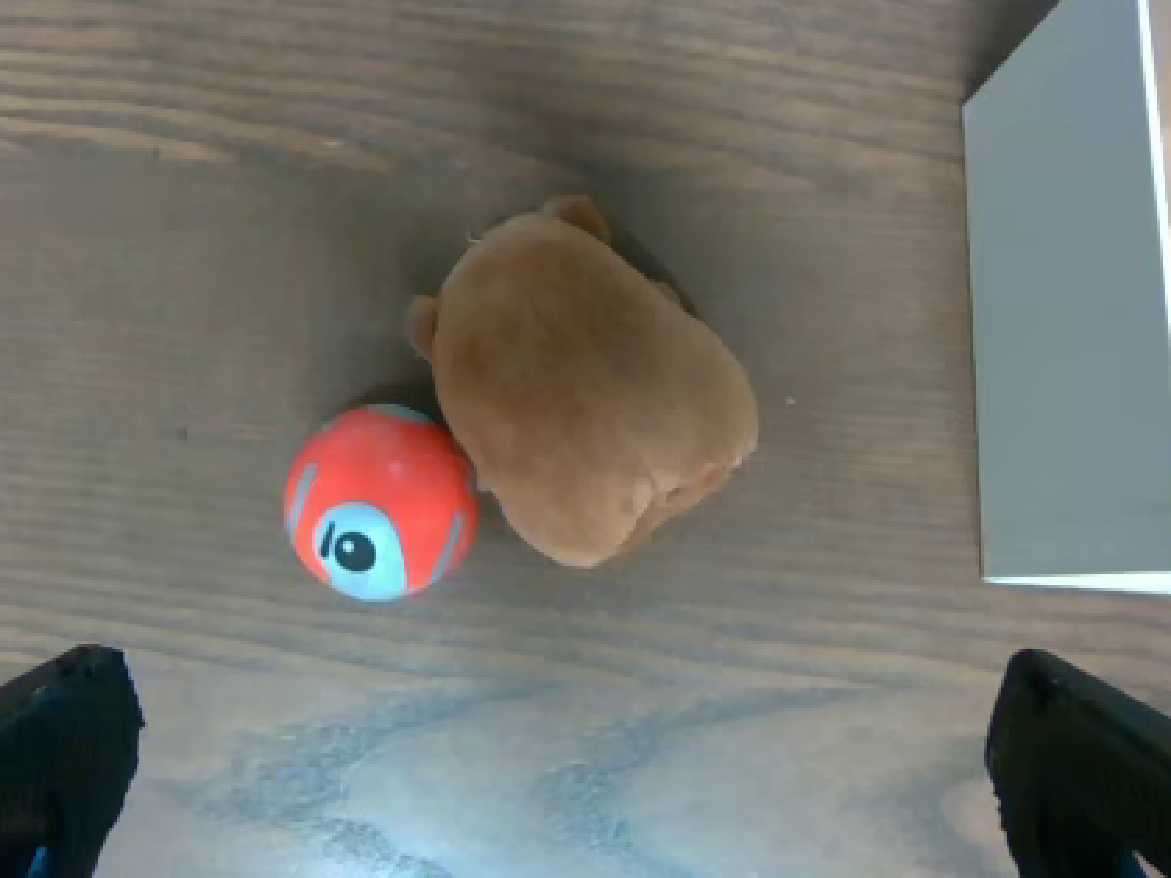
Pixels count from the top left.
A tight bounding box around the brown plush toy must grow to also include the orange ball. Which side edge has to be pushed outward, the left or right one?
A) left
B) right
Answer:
A) left
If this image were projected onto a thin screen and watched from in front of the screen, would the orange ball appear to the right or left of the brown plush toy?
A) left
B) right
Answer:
A) left
